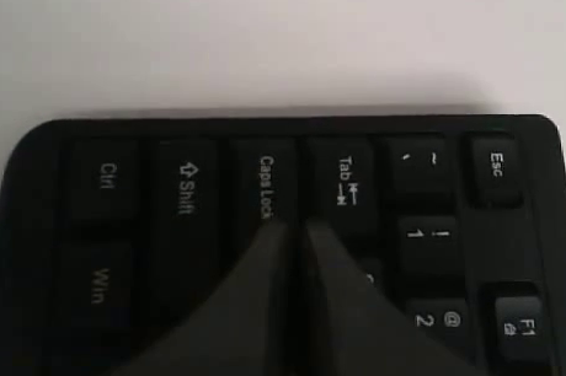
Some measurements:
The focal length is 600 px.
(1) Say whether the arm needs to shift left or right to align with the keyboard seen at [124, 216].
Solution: left
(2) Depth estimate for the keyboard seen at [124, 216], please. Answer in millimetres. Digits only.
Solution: 140
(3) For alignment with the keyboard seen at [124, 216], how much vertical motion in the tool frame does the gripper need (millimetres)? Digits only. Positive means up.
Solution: +5
